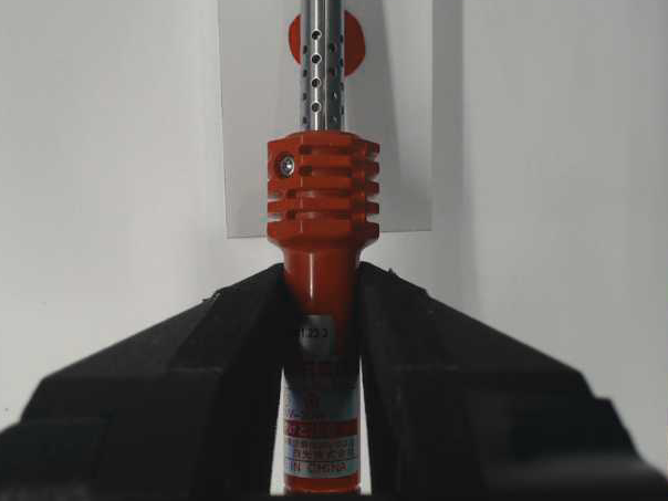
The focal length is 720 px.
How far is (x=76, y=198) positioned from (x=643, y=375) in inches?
7.00

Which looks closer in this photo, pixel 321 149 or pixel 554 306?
pixel 321 149

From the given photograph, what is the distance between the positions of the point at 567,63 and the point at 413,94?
0.171 feet

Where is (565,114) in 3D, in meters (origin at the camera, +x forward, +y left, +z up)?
(0.211, -0.067, 0.040)

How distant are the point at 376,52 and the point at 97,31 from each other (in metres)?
0.074

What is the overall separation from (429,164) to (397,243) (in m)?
0.027

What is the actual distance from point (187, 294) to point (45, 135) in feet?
0.187

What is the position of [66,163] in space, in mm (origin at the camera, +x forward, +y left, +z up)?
(193, 72, 24)

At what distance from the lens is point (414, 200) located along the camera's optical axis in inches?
7.60

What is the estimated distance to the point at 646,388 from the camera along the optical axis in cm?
22.7

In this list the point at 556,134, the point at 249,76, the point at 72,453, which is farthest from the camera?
the point at 556,134

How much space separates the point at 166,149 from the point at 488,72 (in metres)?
0.093

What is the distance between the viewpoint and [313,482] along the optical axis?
0.144 meters

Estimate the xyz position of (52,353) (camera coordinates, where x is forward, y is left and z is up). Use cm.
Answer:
(19.9, 7.8, -2.9)

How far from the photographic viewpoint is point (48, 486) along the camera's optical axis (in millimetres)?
64

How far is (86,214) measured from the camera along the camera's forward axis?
7.68 inches

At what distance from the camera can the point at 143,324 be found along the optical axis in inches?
7.92

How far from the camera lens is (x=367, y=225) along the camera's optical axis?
0.151 metres

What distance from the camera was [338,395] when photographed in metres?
0.146

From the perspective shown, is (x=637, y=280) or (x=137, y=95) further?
(x=637, y=280)

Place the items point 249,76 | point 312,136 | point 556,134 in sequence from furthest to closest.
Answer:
point 556,134, point 249,76, point 312,136

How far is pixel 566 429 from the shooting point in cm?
7.2

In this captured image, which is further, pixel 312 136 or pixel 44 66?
pixel 44 66
